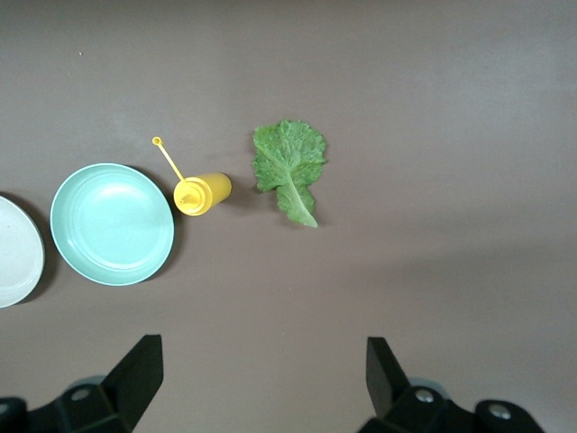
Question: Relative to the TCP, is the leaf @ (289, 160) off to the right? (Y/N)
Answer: Y

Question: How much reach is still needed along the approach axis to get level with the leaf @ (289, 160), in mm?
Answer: Estimated 386 millimetres.

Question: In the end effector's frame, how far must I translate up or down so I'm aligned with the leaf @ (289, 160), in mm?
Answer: It's 104 millimetres up.

